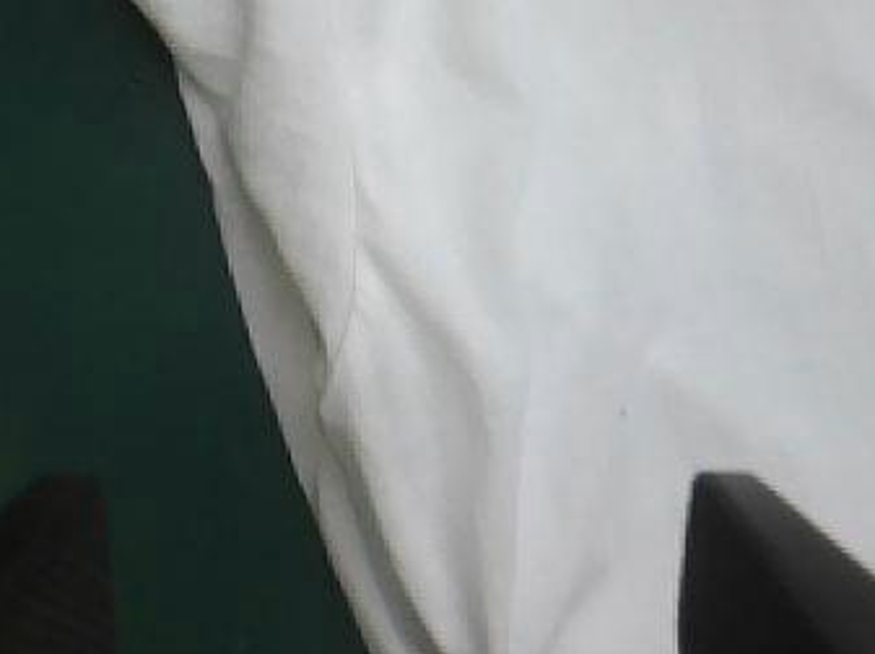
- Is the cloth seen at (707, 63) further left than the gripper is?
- nope
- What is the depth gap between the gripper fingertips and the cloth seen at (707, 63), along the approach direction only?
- approx. 20.9 centimeters
